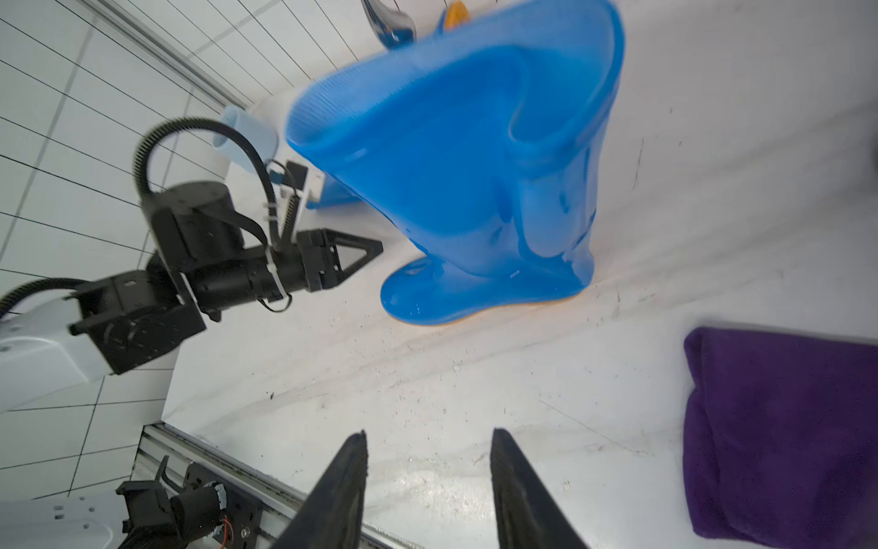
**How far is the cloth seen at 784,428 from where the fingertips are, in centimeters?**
Something like 29.8 cm.

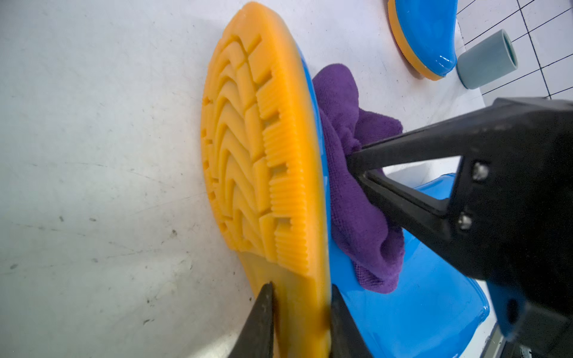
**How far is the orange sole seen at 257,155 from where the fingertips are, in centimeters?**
Something like 6.4 cm.

